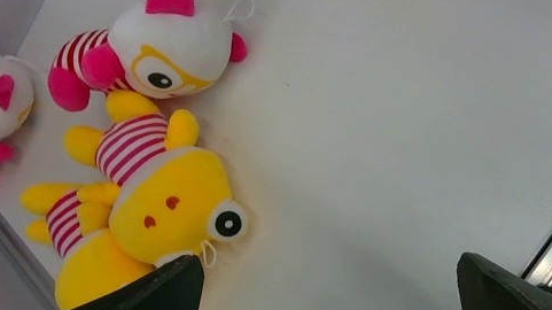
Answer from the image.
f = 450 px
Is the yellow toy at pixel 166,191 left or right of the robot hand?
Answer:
Left.
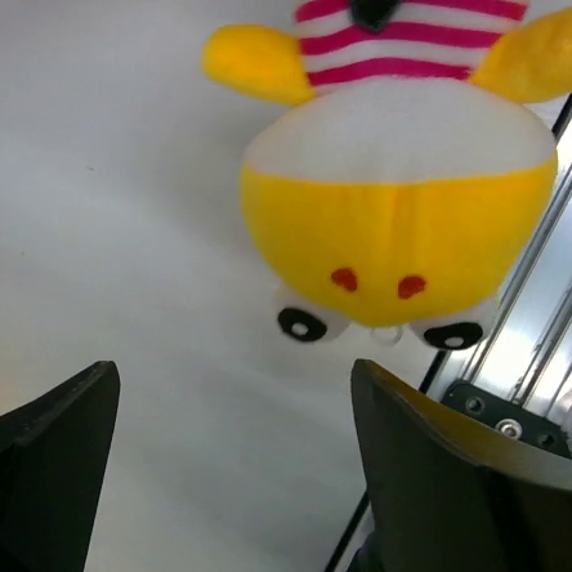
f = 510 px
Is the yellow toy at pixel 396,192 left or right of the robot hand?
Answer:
Right.
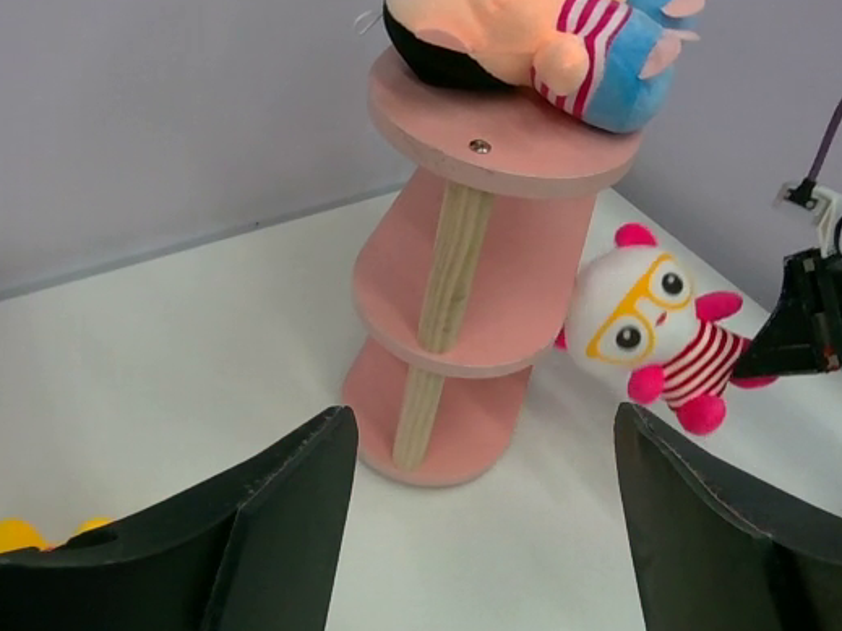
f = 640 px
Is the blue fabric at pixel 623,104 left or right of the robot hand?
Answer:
Right.
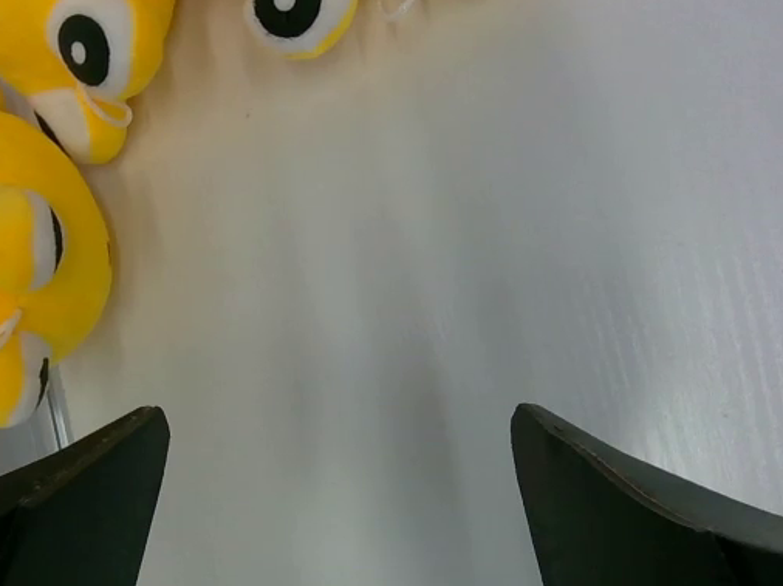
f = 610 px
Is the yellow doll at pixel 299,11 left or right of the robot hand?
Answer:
Left.
